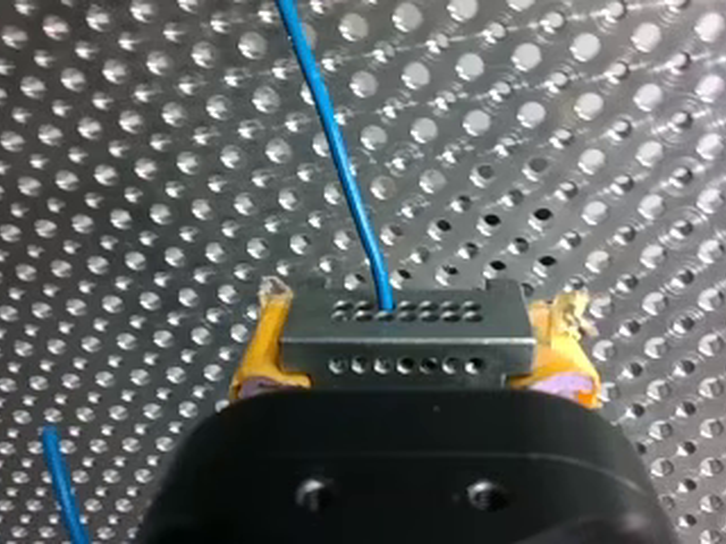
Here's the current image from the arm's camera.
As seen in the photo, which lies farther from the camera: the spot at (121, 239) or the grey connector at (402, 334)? The spot at (121, 239).
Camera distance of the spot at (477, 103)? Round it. About 0.25 m.
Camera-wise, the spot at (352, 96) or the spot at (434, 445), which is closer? The spot at (434, 445).
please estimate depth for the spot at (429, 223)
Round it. About 0.27 m.
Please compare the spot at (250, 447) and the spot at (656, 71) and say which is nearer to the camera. The spot at (250, 447).
